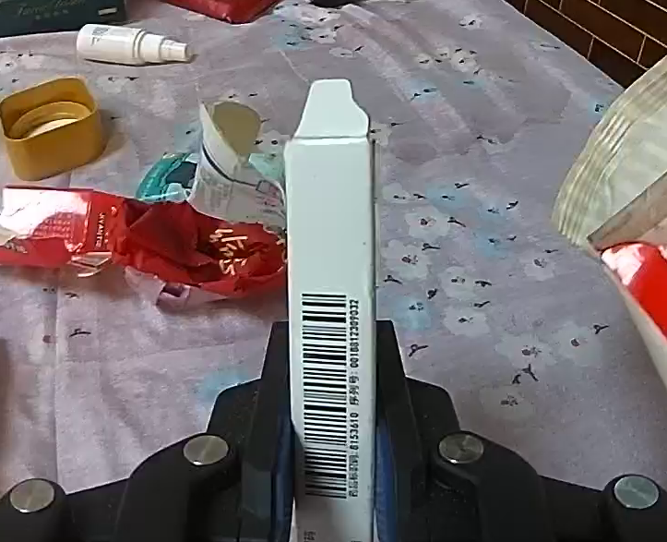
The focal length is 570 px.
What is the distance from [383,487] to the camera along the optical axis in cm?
8.7

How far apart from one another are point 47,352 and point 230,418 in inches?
6.72

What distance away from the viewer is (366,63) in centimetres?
41.7

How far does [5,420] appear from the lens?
0.200 meters

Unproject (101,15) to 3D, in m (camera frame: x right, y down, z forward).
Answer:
(-0.212, -0.225, 0.444)

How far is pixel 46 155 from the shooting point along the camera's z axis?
301 millimetres

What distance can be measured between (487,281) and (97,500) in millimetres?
223

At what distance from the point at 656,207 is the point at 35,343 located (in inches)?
9.50

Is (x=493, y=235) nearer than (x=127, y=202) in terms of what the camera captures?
No

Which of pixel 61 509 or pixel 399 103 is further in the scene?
pixel 399 103

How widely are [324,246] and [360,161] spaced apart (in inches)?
0.56

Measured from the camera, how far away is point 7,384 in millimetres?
212

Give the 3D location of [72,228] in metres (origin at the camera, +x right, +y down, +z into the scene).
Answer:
(-0.114, -0.016, 0.230)

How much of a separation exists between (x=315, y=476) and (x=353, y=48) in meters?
0.401

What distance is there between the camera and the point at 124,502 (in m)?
0.071

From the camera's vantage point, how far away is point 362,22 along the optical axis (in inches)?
18.66

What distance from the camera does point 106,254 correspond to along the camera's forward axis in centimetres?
22.1

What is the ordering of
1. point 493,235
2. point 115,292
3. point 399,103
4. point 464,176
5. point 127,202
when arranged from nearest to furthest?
1. point 127,202
2. point 115,292
3. point 493,235
4. point 464,176
5. point 399,103

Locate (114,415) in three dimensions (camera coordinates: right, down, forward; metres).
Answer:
(-0.086, 0.059, 0.209)

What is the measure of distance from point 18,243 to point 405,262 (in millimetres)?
181

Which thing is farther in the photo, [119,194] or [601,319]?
[119,194]

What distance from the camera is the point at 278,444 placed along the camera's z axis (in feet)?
0.284

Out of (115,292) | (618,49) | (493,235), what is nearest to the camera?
(115,292)
